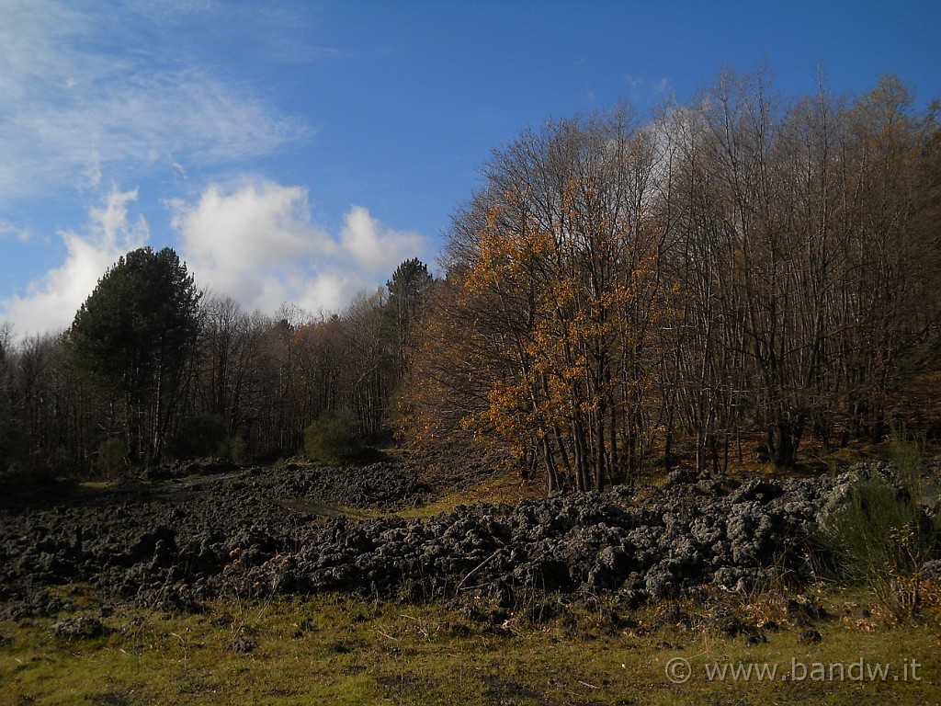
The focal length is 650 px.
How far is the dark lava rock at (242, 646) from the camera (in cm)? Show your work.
Edges: (227, 644), (257, 646)
True span ≈ 33.3 cm
Span in the image = √((257 − 227)² + (646 − 644)²) = 30 px
Depth = focal length × true span ÷ span in the image = 650 × 33.3 ÷ 30 = 721.5 cm
